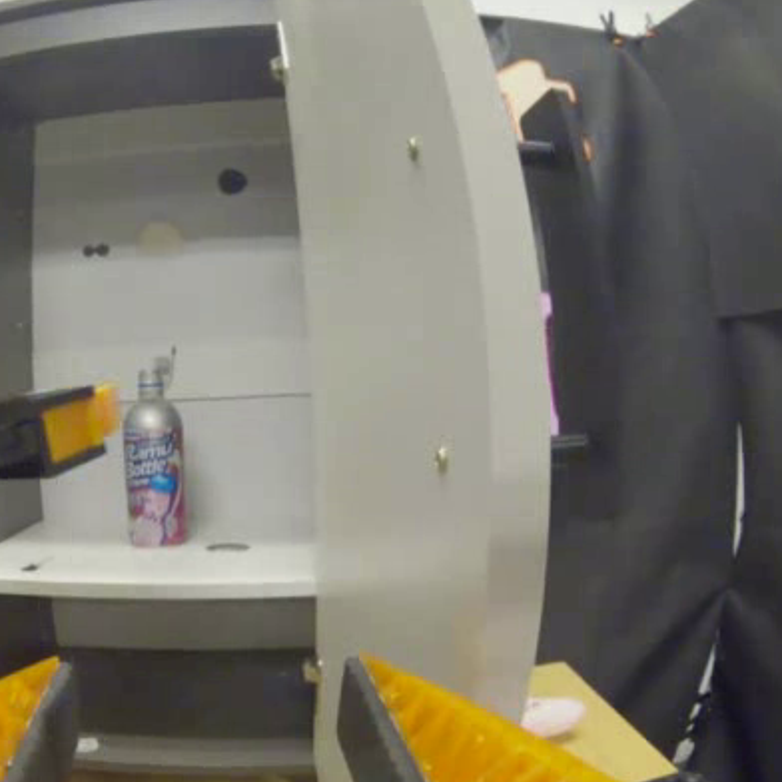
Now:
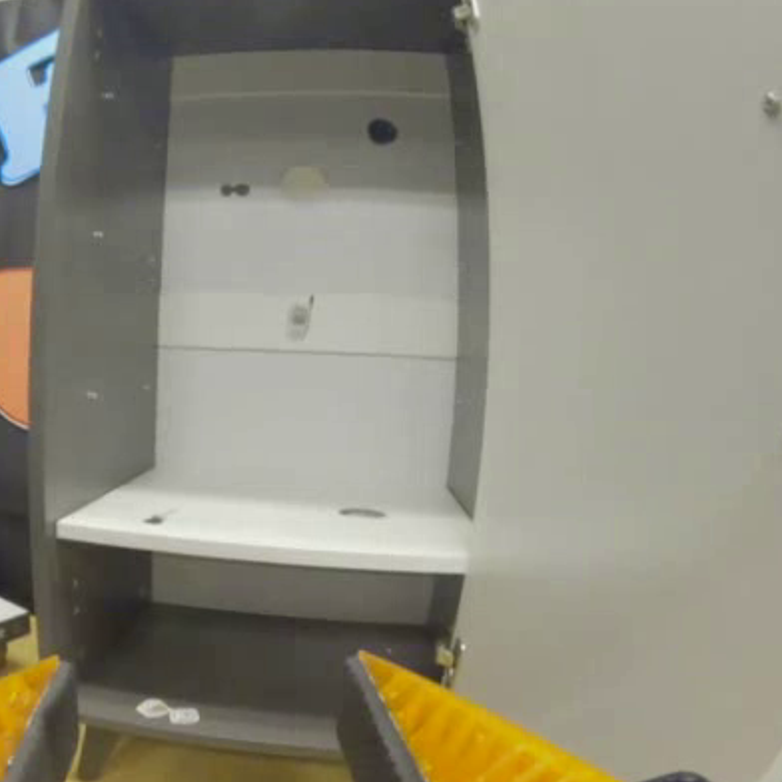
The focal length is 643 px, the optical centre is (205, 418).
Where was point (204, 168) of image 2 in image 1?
[67, 231]
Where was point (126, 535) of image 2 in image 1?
[10, 583]
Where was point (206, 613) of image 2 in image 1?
[102, 651]
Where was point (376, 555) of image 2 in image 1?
[241, 585]
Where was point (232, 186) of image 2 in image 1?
[93, 247]
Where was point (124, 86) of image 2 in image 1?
out of view
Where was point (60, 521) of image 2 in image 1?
out of view
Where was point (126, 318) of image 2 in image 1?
out of view
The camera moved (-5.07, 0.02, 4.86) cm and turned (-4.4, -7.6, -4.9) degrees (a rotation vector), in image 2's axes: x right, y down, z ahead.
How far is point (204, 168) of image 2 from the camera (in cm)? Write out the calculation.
Same point in image 1: (67, 231)
Lens distortion: too large to triangulate
Depth by eye ≈ 75.9 cm
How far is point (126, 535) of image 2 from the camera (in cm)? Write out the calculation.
Same point in image 1: (10, 583)
Lens distortion: too large to triangulate
Depth by eye ≈ 51.6 cm
